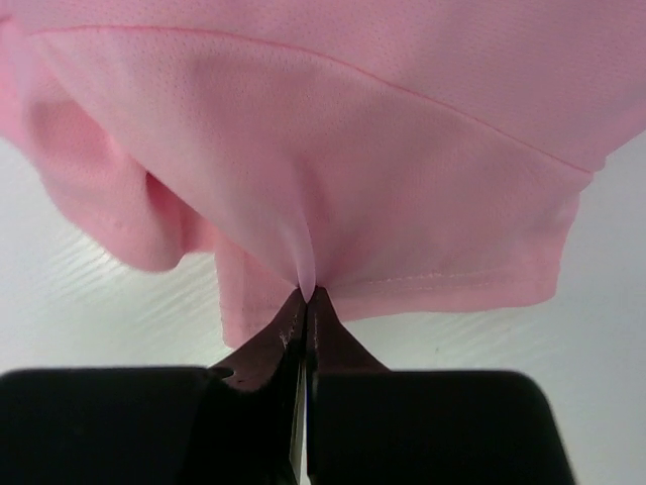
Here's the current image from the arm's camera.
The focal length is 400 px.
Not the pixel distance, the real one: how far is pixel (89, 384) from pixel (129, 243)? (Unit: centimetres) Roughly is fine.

12 centimetres.

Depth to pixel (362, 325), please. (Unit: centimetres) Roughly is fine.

17 centimetres.

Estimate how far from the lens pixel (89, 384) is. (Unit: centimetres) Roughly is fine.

3 centimetres.

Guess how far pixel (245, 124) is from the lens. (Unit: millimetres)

121 millimetres.

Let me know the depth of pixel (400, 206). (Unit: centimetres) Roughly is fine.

14 centimetres.

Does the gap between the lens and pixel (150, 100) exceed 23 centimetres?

Nope.

